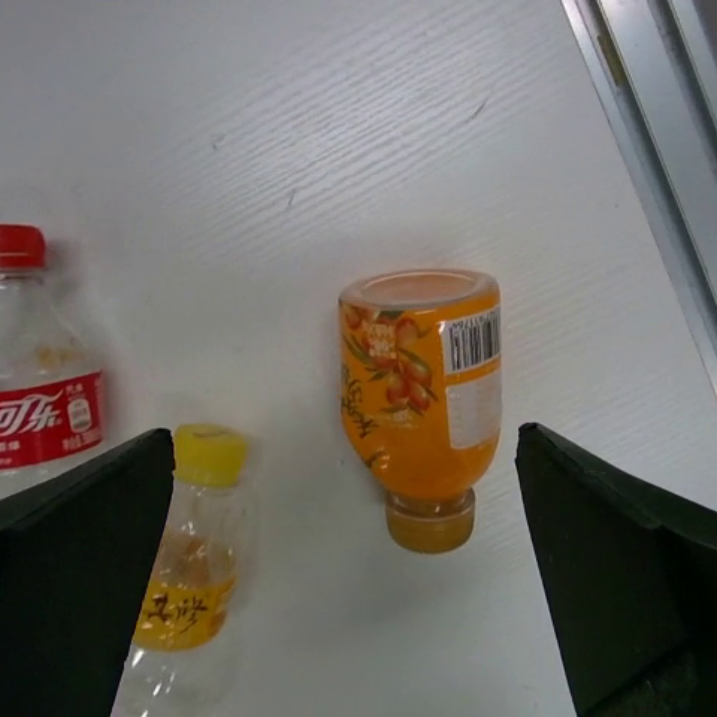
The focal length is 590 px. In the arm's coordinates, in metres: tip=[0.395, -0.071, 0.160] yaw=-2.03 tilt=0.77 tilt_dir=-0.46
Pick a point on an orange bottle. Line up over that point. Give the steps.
Orange bottle: pixel (420, 402)
Where the gripper would land: (353, 390)
Gap right in the image ~ 0.025 m
Gap up in the image ~ -0.003 m
Image right, in the arm's axes = (cos(yaw), sin(yaw)) = (cos(-2.03), sin(-2.03)) = (-0.443, -0.896)
Image up, in the arm's axes = (-sin(yaw), cos(yaw)) = (0.896, -0.443)
Move = gap right * image right + gap up * image up = 0.025 * (-0.443, -0.896) + (-0.003) * (0.896, -0.443) = (-0.014, -0.021) m
Goal = tip + move = (0.395, -0.071) + (-0.014, -0.021) = (0.381, -0.092) m
Distance to move = sqrt((-0.014)**2 + (-0.021)**2) = 0.025 m
Lined up to begin with (within 0.02 m)? 0.025 >= 0.02, so no
